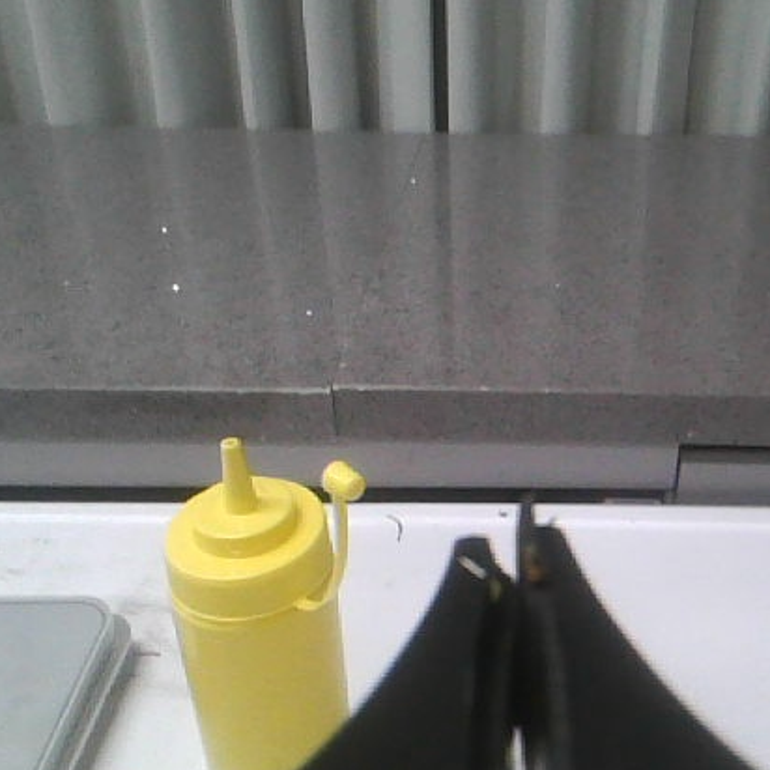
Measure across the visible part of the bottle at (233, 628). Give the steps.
Actual size ≈ 6.3 cm
Opposite edges: (175, 624), (341, 637)
Apparent size = √((341 − 175)² + (637 − 624)²) = 167 px
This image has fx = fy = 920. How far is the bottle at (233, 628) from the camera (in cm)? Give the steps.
Distance = focal length × actual size / apparent size = 920 × 6.3 / 167 = 34.7 cm
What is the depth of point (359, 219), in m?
0.863
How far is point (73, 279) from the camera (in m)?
0.728
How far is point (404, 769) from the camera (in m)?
0.067
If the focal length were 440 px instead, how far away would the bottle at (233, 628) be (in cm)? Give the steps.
Distance = focal length × actual size / apparent size = 440 × 6.3 / 167 = 16.6 cm
